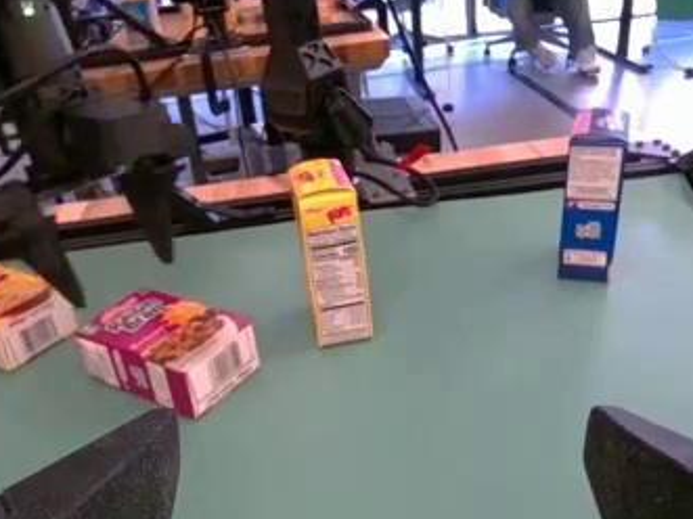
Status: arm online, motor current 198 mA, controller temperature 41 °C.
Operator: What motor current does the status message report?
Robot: The reported motor current is 198 mA.
Operator: Determine the axial distance between the fingertips and the box seen at x=168, y=350. A rough figure will do.
Robot: about 338 mm
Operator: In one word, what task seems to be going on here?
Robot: Grasping
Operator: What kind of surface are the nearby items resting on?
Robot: They are resting on a flat, dull green tabletop.
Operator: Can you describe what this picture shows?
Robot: Several small cereal boxes sit on a green surface, with dark gripper fingers at the bottom edges and black robot arms behind and to the left.
Operator: teleop check: sideways distance from claw to the box seen at x=168, y=350? A rough figure will do.
Robot: left: 126 mm
